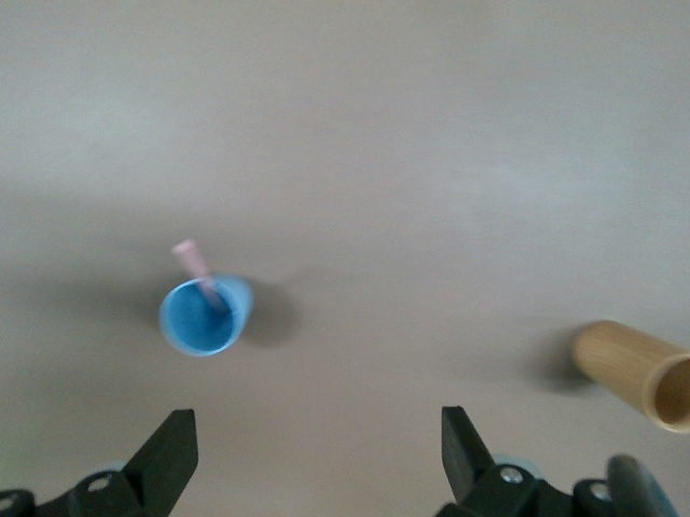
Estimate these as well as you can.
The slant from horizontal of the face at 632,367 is 89 degrees.
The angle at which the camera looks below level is 82 degrees.
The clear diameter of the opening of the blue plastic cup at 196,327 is 7 cm.
